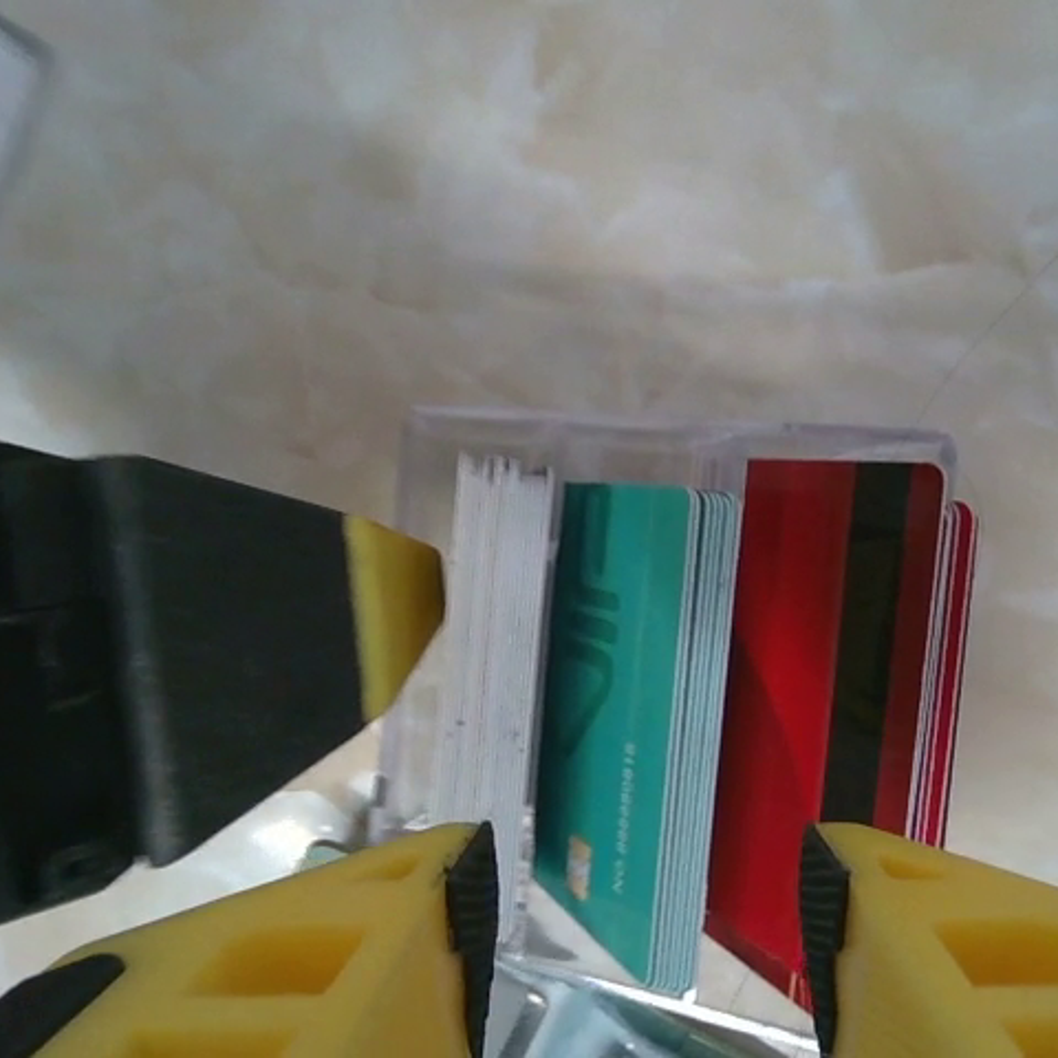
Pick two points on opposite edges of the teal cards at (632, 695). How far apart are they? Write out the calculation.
True span ≈ 8.2 cm
Endpoints: (608, 953), (653, 486)
Span in pixels = √((653 - 608)² + (953 - 486)²) = 469 px
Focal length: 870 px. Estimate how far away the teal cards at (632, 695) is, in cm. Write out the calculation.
Depth = focal length × true span / span in pixels = 870 × 8.2 / 469 = 15.2 cm
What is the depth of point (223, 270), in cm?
22.3
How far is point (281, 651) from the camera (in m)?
0.133
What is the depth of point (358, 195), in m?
0.217
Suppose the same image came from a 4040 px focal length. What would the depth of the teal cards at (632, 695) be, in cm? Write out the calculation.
Depth = focal length × true span / span in pixels = 4040 × 8.2 / 469 = 70.6 cm
